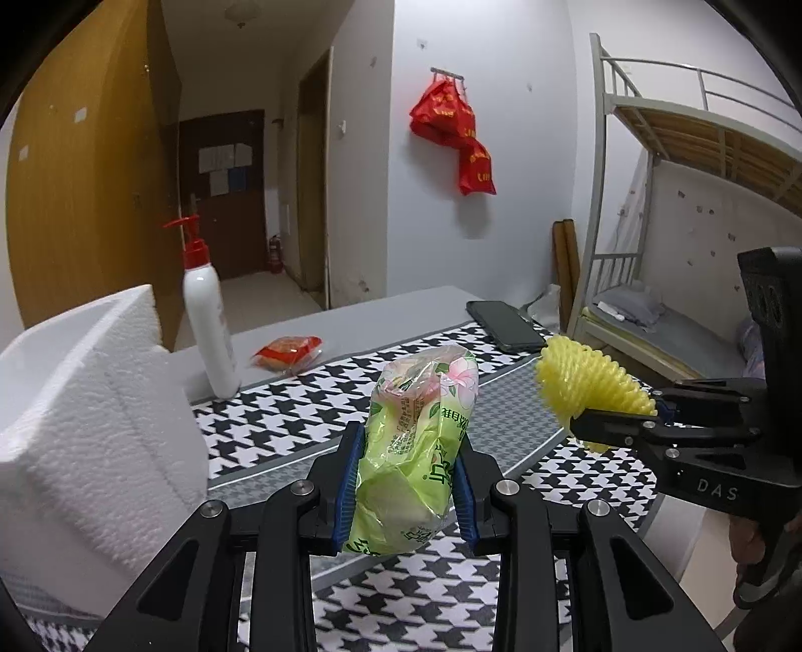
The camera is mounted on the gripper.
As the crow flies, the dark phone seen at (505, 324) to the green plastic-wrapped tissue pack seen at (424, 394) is 38.7 centimetres.
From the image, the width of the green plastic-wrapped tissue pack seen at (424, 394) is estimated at 2.9 centimetres.
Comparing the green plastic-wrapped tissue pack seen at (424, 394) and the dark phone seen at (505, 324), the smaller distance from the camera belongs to the green plastic-wrapped tissue pack.
